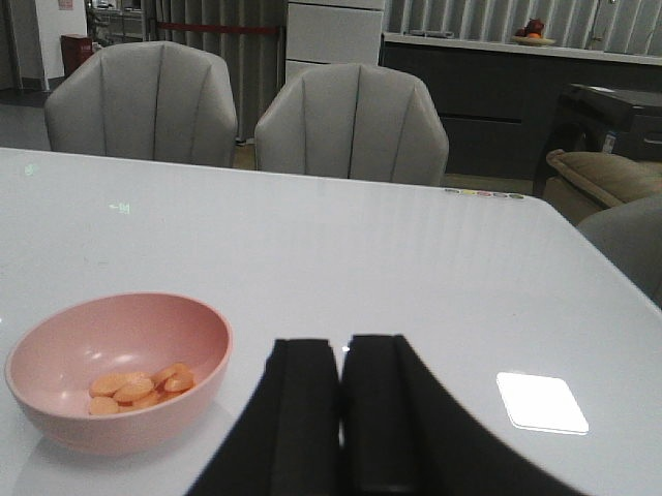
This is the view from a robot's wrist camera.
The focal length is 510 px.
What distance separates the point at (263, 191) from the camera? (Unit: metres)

0.810

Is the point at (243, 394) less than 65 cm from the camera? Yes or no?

Yes

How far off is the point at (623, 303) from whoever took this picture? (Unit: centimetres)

56.0

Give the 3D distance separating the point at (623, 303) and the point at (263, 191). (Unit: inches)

20.2

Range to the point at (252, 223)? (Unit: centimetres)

68.8

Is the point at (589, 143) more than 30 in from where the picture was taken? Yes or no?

Yes

